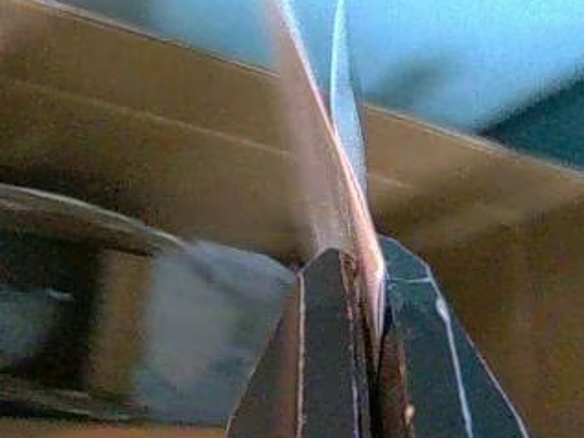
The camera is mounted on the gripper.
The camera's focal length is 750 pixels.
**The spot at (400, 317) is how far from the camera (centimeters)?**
8.1 centimeters

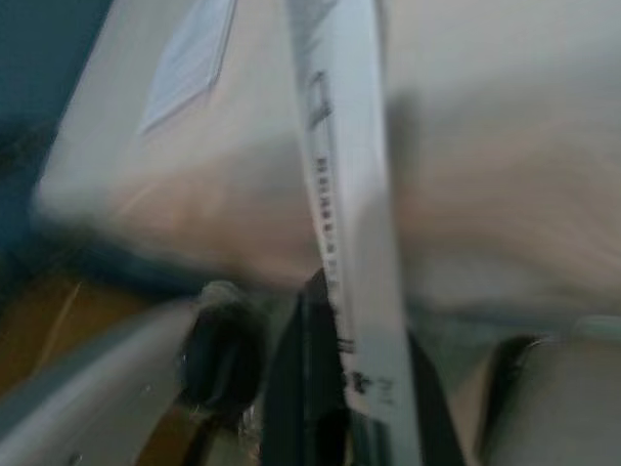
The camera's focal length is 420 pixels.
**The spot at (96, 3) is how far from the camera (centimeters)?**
87.5 centimeters

